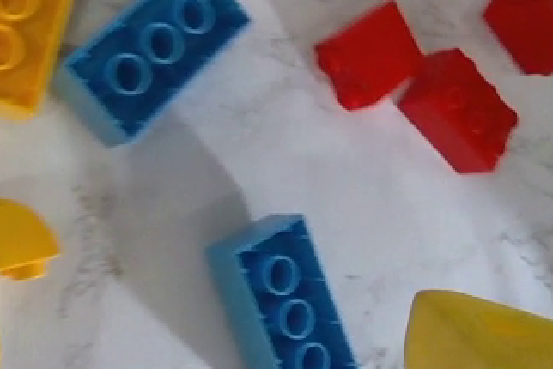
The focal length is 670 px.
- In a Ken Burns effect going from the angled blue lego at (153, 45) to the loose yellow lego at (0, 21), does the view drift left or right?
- Left
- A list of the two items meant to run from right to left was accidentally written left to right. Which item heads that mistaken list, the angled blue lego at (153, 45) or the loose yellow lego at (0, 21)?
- The loose yellow lego
